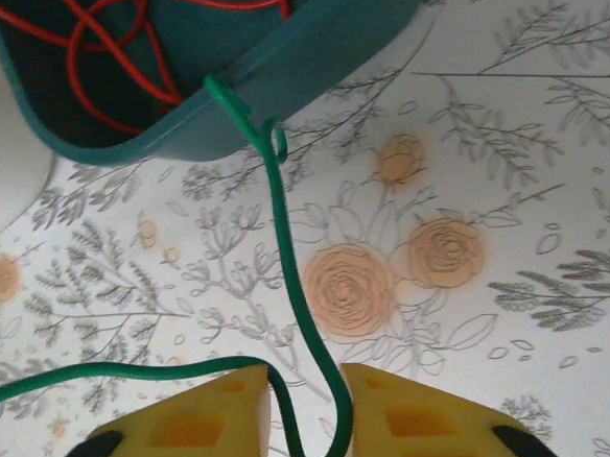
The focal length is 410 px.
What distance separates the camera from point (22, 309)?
243 mm

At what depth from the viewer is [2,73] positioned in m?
0.207

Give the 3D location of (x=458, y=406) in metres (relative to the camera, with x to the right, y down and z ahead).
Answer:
(0.027, 0.031, 0.070)

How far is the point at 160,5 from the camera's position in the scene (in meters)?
0.199

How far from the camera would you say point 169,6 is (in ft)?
0.647

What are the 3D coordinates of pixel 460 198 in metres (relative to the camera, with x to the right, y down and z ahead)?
(0.057, -0.011, 0.150)

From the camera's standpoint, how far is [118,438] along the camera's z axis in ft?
0.203

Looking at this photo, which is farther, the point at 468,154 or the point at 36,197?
the point at 36,197

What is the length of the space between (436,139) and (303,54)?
6.4 cm

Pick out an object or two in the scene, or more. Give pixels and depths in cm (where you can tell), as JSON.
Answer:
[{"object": "teal bin", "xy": [308, 38], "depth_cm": 10.9}, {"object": "green cable", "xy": [289, 263]}]

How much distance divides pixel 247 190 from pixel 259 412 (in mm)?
121

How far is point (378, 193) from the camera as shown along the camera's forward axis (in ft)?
0.531

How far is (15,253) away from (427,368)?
0.245 metres

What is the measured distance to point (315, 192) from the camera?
0.564 feet

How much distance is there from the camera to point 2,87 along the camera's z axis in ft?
0.666

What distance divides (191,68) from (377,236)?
11.8cm

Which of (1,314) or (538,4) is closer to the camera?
(538,4)

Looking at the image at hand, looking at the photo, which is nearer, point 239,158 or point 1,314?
point 239,158
